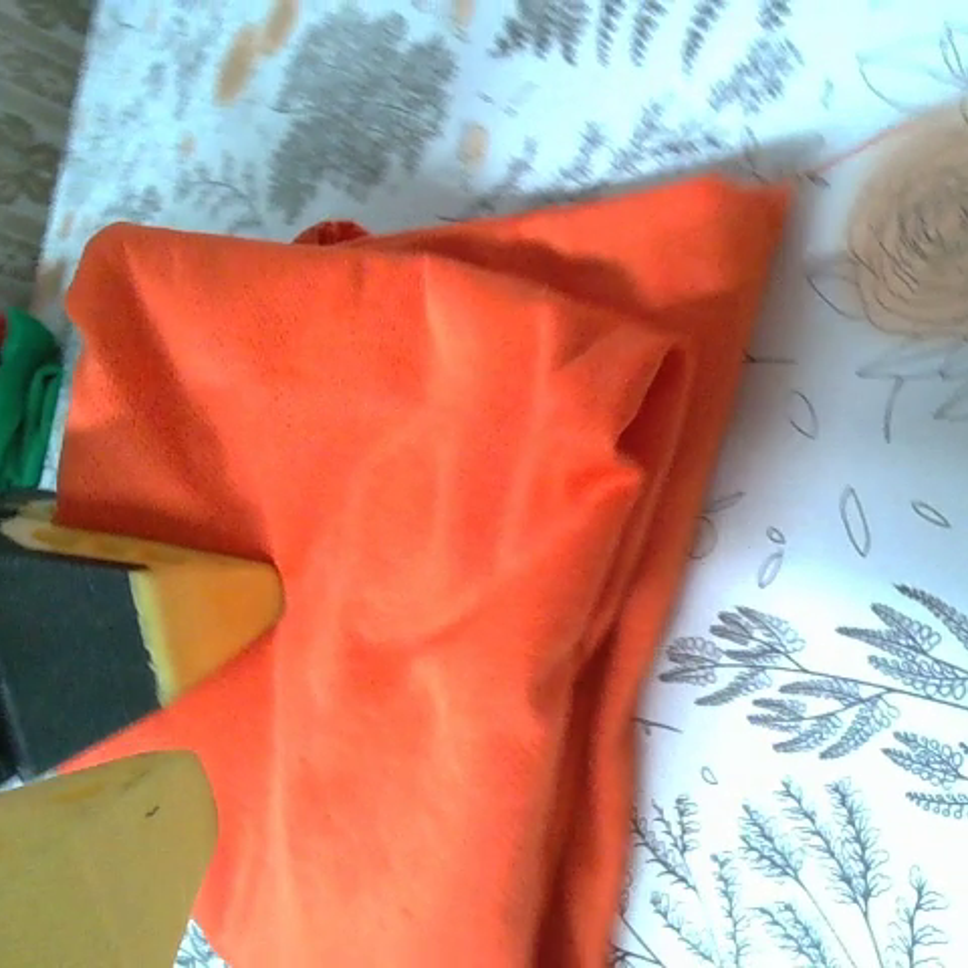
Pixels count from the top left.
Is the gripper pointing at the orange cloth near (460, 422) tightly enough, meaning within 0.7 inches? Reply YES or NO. NO
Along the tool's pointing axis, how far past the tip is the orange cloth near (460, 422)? 9.0 centimeters
